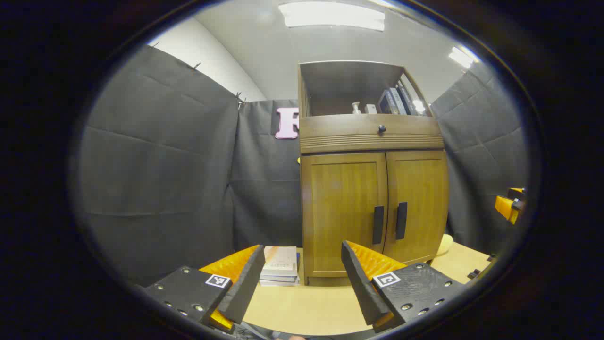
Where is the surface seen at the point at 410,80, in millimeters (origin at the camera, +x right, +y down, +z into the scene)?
(604, -572, 514)

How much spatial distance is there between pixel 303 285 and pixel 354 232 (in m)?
0.398

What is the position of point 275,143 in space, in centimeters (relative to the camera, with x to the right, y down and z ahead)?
(-20.8, -26.3, 121.8)

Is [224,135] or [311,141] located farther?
[224,135]

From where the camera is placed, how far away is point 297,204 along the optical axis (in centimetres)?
112.6

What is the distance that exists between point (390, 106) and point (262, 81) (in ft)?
7.996

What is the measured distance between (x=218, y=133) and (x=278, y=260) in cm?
105.8

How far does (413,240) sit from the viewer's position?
1.404 feet

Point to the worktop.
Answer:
[306,307]

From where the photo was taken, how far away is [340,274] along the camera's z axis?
0.461 metres

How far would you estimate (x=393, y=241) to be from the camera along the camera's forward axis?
1.435ft

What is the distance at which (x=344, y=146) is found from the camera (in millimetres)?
510

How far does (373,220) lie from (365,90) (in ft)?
3.005

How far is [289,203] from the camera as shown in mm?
1136

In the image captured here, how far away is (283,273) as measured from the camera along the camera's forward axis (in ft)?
1.761

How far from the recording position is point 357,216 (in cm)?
47.4

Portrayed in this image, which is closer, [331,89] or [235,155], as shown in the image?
[331,89]

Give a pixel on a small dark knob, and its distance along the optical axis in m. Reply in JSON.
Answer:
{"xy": [381, 128], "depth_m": 0.473}

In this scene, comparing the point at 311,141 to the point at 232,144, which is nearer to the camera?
the point at 311,141
